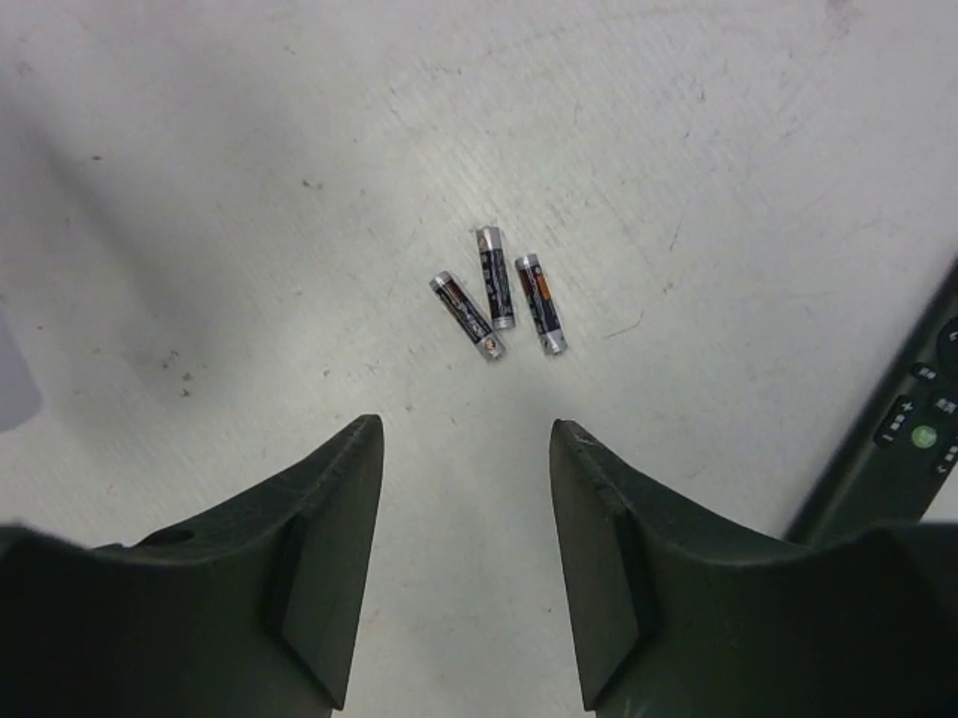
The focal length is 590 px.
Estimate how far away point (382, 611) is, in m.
0.260
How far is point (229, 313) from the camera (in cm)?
26.1
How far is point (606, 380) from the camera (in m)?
0.251
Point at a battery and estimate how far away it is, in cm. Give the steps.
Location: (443, 283)
Edge pixels: (437, 275), (499, 357)
Apparent size = √((499 - 437)² + (357 - 275)²) = 103 px
True size ≈ 4.3 cm
Distance from the camera = focal length · true size / apparent size = 590 · 4.3 / 103 = 24.6 cm
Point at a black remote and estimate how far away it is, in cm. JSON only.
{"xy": [886, 474], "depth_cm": 23.2}
